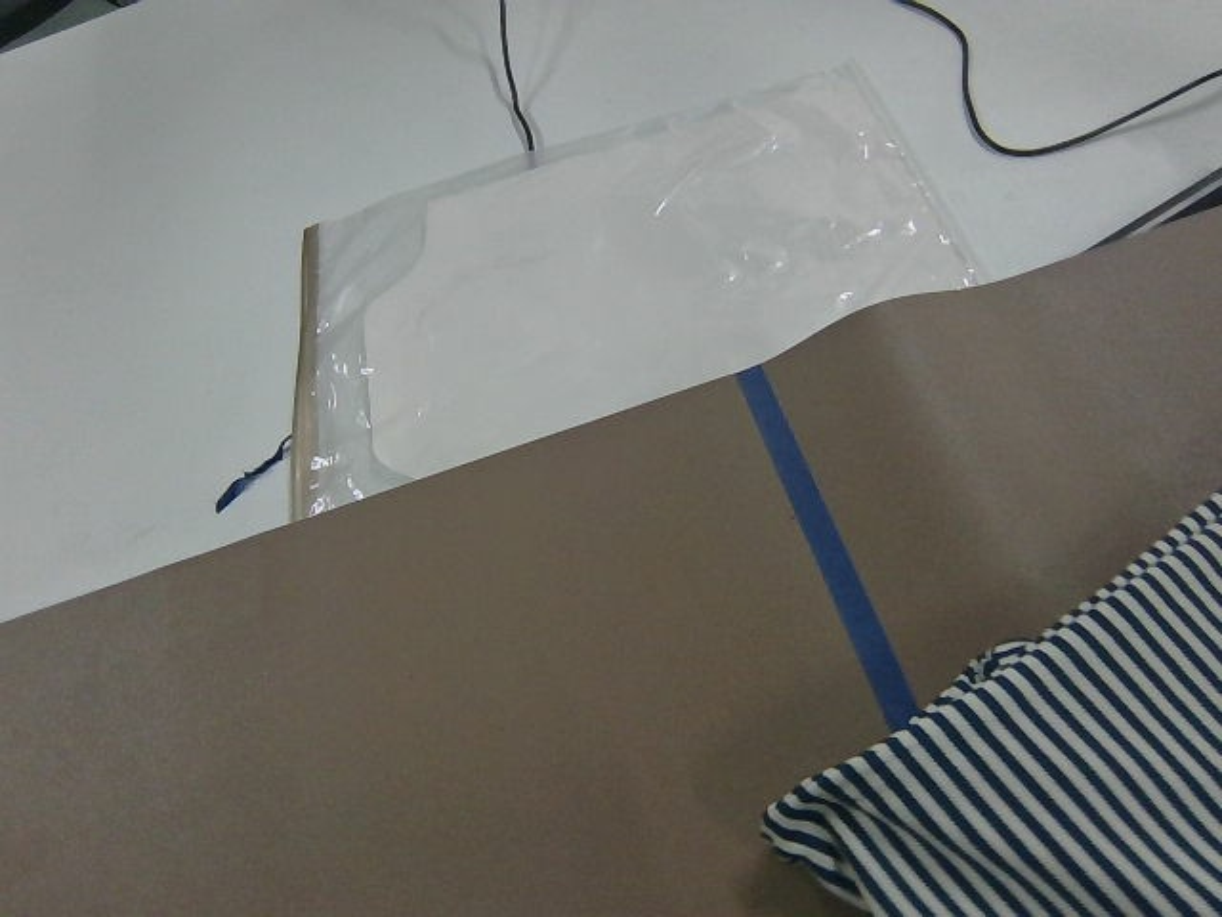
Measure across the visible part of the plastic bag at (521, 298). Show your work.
Actual size ≈ 37.6 cm
Opposite edges: (299, 374), (910, 166)
Apparent size = √((910 − 299)² + (374 − 166)²) = 645 px
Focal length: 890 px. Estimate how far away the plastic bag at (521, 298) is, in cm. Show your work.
Distance from the camera = focal length × actual size ÷ apparent size = 890 × 37.6 ÷ 645 = 51.9 cm
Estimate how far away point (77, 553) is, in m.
0.493
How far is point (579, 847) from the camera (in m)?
0.258
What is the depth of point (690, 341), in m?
0.479
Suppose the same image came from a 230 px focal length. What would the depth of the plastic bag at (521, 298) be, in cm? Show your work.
Distance from the camera = focal length × actual size ÷ apparent size = 230 × 37.6 ÷ 645 = 13.4 cm
